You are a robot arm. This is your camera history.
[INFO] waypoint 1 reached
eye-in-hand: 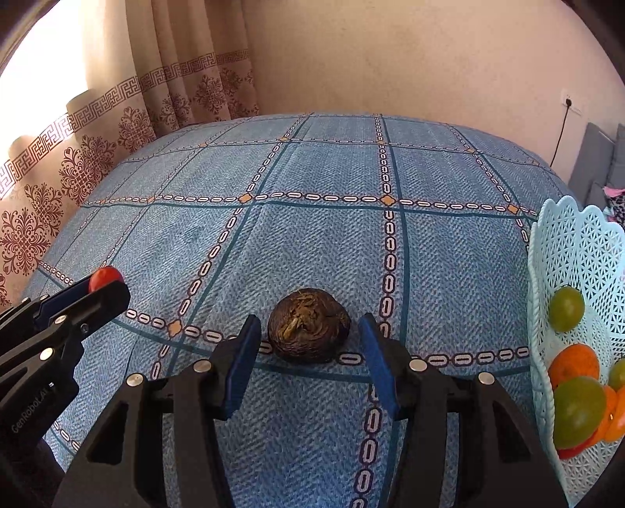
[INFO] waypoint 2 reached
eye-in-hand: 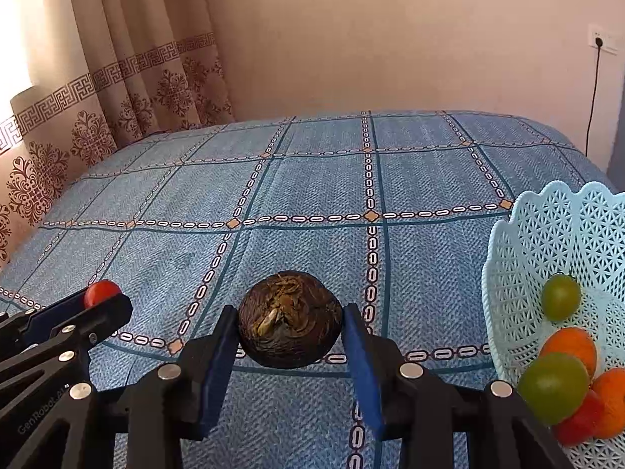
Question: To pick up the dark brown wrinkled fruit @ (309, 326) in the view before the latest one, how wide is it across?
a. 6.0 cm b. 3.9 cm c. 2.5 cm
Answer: b. 3.9 cm

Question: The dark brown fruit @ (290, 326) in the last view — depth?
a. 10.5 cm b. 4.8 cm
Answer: a. 10.5 cm

